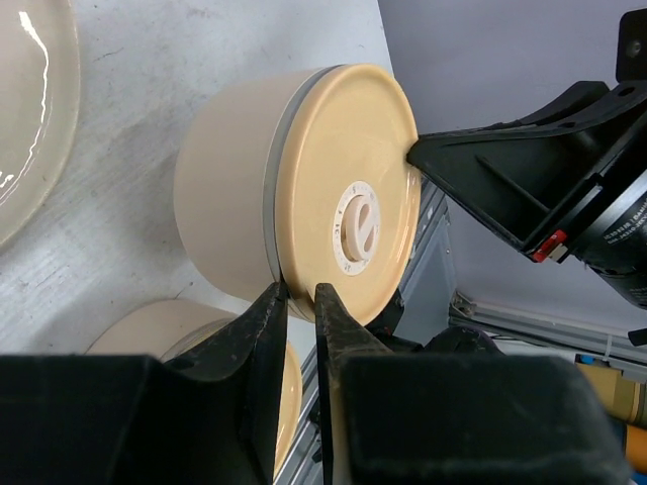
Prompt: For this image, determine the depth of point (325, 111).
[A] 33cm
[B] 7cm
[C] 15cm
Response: [C]

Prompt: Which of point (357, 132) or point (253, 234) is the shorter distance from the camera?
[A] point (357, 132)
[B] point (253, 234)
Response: [B]

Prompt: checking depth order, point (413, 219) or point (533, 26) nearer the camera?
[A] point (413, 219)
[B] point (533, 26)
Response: [A]

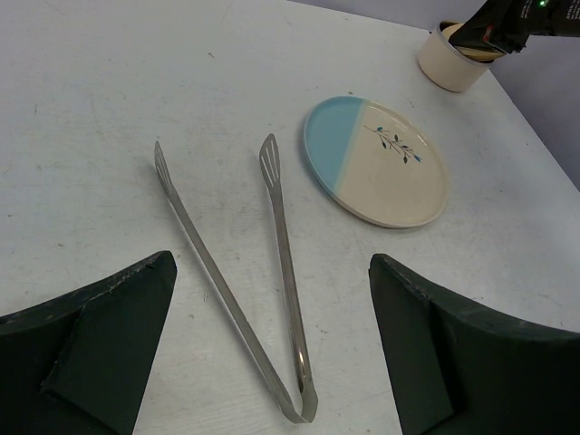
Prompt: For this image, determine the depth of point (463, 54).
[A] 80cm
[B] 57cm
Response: [B]

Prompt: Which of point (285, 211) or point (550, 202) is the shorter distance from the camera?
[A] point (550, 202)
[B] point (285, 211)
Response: [B]

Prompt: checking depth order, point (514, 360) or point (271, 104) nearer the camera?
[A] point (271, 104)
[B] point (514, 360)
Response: [B]

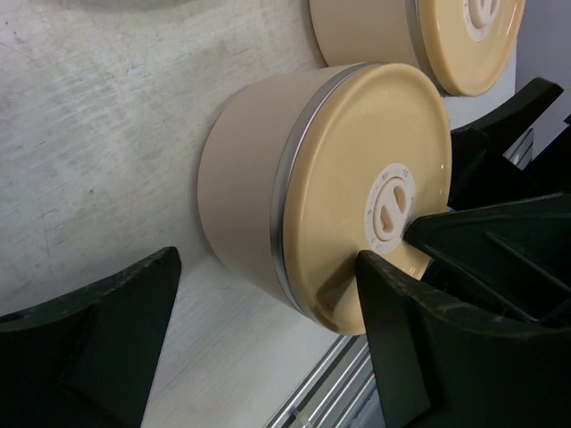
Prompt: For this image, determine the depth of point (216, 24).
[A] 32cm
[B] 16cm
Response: [B]

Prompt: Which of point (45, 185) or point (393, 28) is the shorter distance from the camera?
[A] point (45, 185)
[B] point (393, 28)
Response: [A]

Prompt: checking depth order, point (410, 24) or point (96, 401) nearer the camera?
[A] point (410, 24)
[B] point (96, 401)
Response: [B]

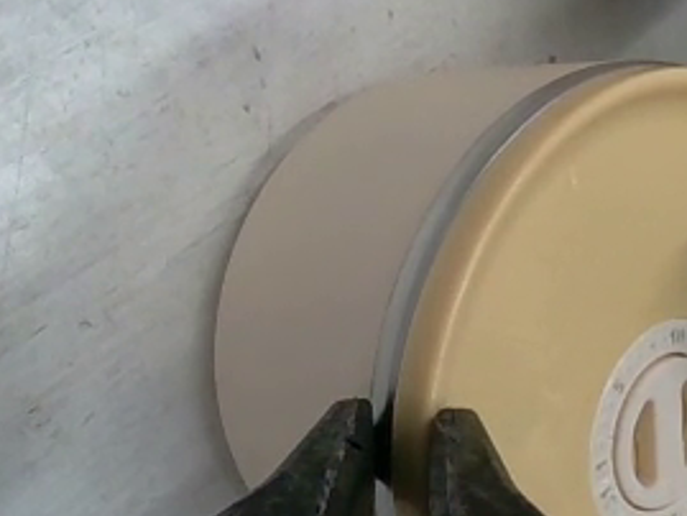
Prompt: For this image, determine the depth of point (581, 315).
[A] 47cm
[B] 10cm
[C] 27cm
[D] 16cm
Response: [D]

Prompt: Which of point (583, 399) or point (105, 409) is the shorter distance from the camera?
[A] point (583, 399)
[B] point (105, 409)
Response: [A]

